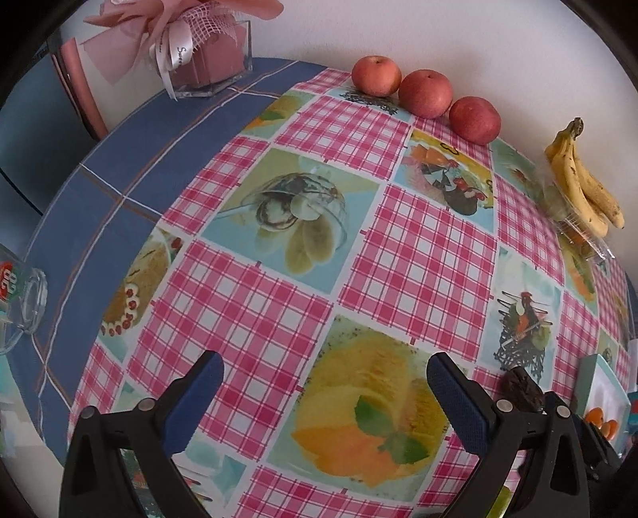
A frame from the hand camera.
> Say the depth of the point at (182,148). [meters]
0.219 m
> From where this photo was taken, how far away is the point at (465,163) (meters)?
0.236 m
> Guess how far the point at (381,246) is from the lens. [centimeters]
18.8 cm
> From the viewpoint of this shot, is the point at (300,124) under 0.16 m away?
no
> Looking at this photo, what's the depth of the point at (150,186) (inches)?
7.8 in
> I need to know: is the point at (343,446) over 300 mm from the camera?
no
